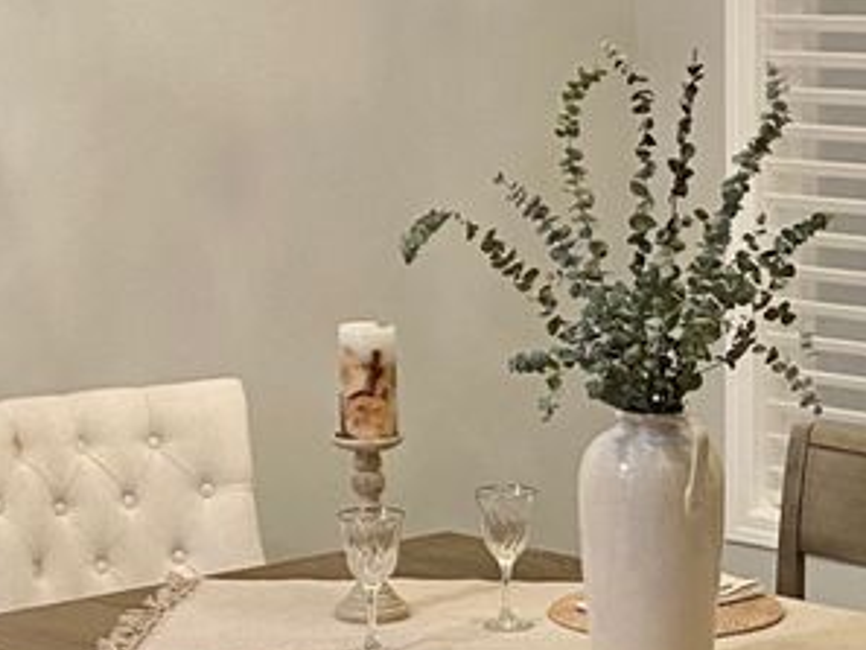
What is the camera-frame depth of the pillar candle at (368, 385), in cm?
360.2
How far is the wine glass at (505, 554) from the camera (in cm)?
344.9
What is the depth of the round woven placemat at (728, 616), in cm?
366.4
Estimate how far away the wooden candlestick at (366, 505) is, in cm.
365.2
